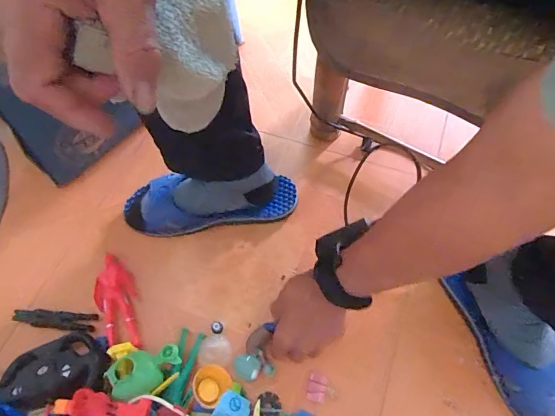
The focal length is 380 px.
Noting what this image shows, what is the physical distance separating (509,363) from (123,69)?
0.52m

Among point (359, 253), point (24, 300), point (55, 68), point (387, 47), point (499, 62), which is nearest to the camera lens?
point (55, 68)

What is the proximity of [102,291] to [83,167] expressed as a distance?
8.82 inches

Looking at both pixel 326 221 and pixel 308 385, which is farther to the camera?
pixel 326 221

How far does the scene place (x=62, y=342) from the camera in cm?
50.3

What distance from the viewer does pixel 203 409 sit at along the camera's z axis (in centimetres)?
46.9

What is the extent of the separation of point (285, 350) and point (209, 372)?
0.11 meters

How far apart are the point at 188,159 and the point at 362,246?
0.37m

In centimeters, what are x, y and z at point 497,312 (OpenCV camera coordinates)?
(27.6, 13.1, 48.9)

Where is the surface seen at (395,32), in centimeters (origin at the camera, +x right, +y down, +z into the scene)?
(13.9, -20.7, 45.7)

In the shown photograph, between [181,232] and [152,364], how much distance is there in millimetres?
194

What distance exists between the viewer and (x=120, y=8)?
197mm

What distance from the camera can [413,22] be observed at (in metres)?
0.44

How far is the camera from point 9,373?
48.4 cm

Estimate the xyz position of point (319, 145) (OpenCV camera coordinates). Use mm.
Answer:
(72, -108, 670)

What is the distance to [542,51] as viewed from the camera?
383mm

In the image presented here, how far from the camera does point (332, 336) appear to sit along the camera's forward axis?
0.44 m

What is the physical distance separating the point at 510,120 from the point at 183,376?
0.45m

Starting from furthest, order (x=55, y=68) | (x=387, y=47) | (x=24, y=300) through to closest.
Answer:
(x=24, y=300), (x=387, y=47), (x=55, y=68)

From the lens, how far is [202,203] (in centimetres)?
60.2

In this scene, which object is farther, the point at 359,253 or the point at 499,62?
the point at 499,62

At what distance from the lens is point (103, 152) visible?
2.120 ft

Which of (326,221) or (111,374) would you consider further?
(326,221)
